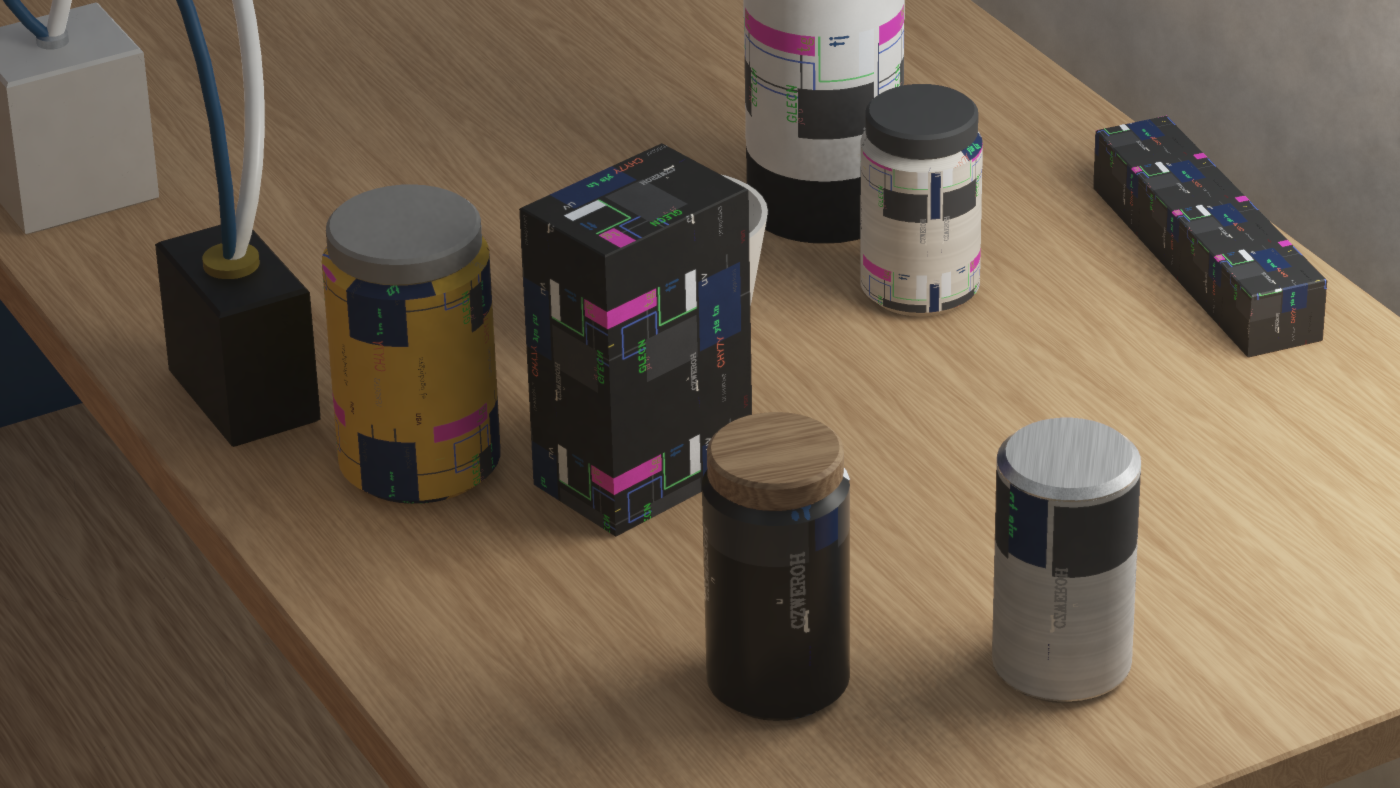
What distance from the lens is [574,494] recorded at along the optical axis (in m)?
2.031

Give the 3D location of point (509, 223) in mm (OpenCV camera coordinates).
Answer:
(-107, -96, 2278)

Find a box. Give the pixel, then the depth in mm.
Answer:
[1210,236], 2175 mm

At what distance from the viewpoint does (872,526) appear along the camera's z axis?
2022mm

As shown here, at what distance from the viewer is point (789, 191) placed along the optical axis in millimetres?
2240

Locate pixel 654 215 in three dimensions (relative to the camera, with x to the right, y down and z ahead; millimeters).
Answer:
(-22, -86, 1960)

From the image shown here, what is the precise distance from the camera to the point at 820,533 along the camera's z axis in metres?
1.833

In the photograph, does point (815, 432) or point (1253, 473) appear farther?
point (1253, 473)

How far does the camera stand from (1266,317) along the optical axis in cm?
213.4

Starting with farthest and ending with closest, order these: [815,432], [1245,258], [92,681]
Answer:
[92,681], [1245,258], [815,432]

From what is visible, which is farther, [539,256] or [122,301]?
[122,301]

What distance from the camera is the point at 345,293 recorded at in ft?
6.510

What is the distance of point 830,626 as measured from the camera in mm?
1866

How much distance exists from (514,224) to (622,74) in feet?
0.602

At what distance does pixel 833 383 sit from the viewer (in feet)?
6.997

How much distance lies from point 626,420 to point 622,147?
1.291 ft

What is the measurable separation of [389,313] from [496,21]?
53.9 centimetres

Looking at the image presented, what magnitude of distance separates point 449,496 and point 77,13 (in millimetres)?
430
